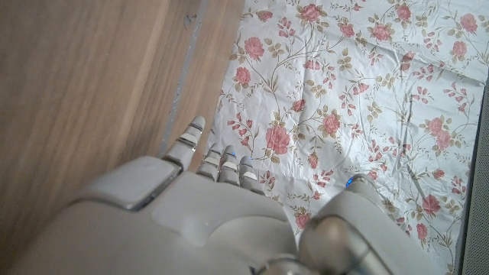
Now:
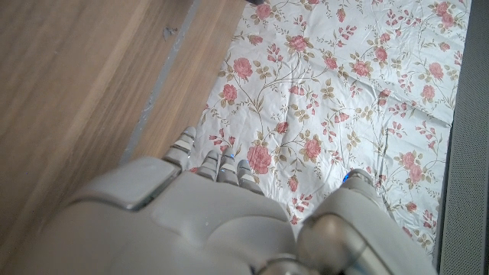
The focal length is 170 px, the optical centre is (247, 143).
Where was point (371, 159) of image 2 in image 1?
[394, 129]
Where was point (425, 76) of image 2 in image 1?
[456, 30]
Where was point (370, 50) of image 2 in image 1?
[391, 10]
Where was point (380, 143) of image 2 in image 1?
[404, 111]
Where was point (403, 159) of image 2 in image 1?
[430, 125]
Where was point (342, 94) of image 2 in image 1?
[361, 63]
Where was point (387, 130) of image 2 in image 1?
[411, 96]
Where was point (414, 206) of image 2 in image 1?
[442, 173]
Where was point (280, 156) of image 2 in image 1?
[299, 135]
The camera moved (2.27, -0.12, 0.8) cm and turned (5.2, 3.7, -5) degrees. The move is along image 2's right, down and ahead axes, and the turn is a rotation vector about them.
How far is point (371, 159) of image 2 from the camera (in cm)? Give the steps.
Same point in image 1: (394, 129)
Lens distortion: small
Without the rotation = (394, 129) rotated by (-5.2, -3.7, 5) degrees = (376, 157)
Disparity in x = 376 - 371 = 5 px, too small to triangulate
Depth ≈ 57.7 cm
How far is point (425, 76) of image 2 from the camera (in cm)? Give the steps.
Same point in image 1: (456, 30)
Lens distortion: small, but non-square pixels can throw off triangulation
Depth ≈ 63.3 cm
